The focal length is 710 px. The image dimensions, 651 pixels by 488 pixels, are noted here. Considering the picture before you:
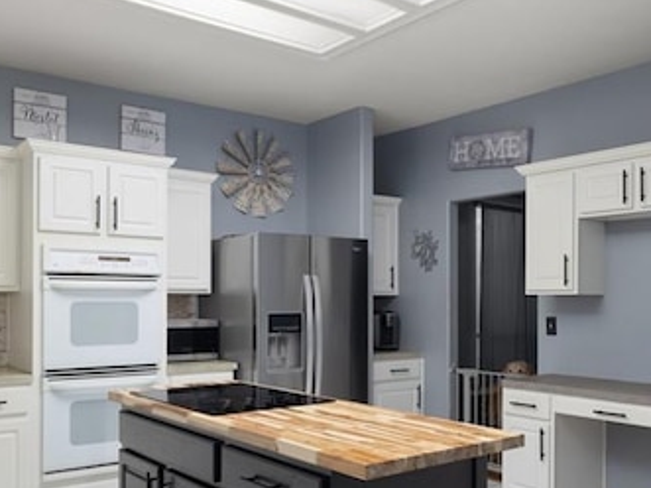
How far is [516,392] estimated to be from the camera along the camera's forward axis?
427 centimetres

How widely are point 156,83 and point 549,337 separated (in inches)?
126

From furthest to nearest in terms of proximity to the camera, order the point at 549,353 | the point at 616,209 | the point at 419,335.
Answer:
the point at 419,335, the point at 549,353, the point at 616,209

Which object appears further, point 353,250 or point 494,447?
point 353,250

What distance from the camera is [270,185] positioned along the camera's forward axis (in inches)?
225

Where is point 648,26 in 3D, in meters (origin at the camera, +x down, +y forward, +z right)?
(-1.14, 3.74, 1.71)

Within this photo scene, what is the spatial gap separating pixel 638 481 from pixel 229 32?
3556 mm

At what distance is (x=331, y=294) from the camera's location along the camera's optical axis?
4994 millimetres

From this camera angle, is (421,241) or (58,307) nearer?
(58,307)

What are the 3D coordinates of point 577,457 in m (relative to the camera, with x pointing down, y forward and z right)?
(1.31, 4.16, 1.55)

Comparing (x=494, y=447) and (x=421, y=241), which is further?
(x=421, y=241)

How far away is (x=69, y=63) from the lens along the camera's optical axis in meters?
4.56

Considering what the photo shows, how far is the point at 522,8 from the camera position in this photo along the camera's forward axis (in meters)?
3.57

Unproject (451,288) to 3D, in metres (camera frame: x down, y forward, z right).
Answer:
(0.36, 5.52, 1.00)

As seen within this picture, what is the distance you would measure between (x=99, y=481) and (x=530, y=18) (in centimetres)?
355

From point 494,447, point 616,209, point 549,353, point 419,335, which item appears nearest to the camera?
point 494,447

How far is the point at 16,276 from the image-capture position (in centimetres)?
433

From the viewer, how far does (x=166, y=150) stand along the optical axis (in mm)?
5264

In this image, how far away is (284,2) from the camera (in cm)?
350

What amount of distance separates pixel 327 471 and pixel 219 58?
306 cm

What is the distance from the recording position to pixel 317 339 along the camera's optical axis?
15.9ft

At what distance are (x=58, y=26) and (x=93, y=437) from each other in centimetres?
231

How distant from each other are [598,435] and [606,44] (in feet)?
7.76
